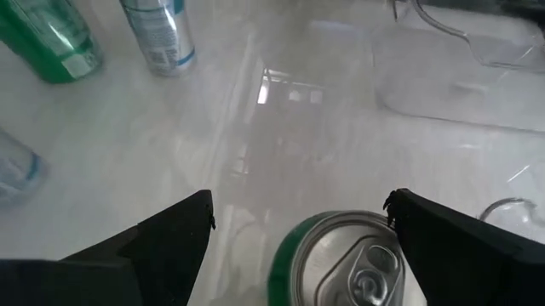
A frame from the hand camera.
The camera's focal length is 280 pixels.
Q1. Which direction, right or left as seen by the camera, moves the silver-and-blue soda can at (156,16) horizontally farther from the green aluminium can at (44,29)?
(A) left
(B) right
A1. (B)

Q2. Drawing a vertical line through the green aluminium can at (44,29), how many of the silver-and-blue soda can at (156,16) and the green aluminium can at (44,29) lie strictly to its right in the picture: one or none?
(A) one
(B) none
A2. (A)

